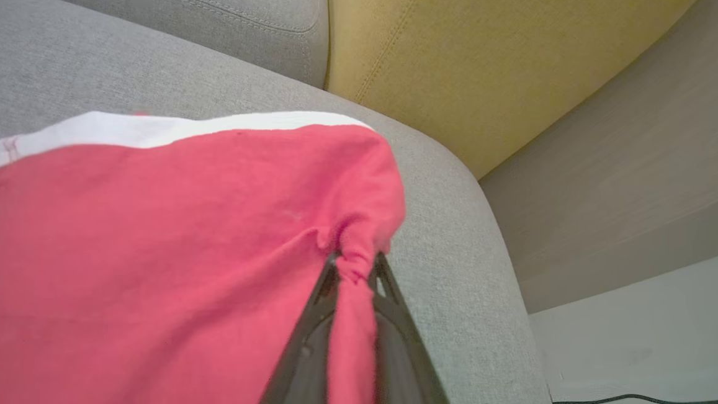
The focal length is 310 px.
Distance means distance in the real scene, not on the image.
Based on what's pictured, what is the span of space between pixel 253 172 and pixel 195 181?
3.1 centimetres

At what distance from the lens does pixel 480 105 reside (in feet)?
1.281

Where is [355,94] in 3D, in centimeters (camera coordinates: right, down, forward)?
(-0.5, -13.6, 40.5)

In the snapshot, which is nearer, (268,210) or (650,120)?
(268,210)

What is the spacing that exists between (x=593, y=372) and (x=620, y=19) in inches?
21.29

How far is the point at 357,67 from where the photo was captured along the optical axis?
1.289 feet

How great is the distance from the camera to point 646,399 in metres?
0.440

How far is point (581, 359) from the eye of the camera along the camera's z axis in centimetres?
51.8

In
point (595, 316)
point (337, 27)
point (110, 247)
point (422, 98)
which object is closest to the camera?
point (110, 247)

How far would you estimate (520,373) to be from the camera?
0.208 m

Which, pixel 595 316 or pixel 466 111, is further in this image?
pixel 595 316

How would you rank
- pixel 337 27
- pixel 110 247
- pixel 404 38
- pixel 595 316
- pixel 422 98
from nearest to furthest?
pixel 110 247
pixel 404 38
pixel 422 98
pixel 337 27
pixel 595 316

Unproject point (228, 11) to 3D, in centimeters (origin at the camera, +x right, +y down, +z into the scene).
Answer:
(-14.4, -20.8, 35.0)

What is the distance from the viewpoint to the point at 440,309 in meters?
0.205

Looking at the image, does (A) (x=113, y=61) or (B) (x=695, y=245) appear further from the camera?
(B) (x=695, y=245)

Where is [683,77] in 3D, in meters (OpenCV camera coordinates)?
(0.356, -0.137, 0.340)

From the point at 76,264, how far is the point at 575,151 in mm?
525

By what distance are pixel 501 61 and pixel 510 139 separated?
0.446ft

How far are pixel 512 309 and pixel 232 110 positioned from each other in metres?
0.265

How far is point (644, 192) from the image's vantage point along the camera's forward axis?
0.352 m

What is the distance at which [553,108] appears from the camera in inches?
16.27

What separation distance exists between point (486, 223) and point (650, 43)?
0.915ft

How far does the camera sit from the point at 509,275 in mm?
269
